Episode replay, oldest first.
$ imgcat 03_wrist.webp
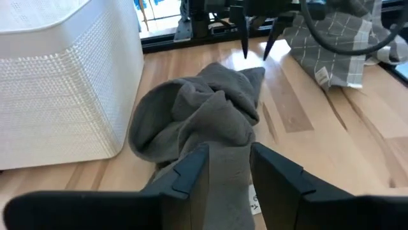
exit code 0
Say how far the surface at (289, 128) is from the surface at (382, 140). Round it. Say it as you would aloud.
thirteen centimetres

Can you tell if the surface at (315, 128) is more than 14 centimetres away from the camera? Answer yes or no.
yes

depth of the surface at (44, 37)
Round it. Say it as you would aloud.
nineteen centimetres

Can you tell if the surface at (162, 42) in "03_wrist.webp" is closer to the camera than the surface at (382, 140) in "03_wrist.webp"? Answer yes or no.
no

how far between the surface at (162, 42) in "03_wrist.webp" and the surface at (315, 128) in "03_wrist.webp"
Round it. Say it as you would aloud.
fifty-two centimetres

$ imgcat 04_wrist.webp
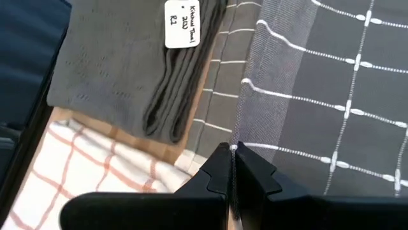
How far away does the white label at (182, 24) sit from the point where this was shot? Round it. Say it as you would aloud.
twenty centimetres

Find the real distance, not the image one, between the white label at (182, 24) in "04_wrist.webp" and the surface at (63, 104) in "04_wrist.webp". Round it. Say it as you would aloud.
eighteen centimetres

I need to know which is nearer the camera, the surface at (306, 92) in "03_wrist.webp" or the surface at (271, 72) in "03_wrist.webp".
the surface at (306, 92) in "03_wrist.webp"

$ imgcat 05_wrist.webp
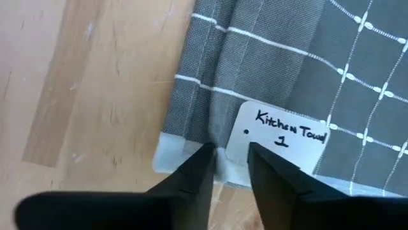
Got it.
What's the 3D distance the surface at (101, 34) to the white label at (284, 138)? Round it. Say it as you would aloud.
eleven centimetres

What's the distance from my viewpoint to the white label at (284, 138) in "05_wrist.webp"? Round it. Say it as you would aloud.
twelve centimetres

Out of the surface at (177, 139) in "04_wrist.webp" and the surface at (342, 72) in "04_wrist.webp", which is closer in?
the surface at (342, 72) in "04_wrist.webp"

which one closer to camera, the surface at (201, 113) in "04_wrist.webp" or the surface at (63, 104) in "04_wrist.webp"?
the surface at (201, 113) in "04_wrist.webp"

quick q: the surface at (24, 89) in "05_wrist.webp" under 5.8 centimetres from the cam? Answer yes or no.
no

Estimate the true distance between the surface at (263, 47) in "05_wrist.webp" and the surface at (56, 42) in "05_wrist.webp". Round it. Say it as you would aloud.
ten centimetres

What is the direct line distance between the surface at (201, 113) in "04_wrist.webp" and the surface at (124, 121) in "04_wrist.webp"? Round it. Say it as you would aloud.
seven centimetres

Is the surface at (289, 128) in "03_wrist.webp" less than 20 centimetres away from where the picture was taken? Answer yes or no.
no

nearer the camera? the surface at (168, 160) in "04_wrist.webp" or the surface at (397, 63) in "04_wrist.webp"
the surface at (397, 63) in "04_wrist.webp"

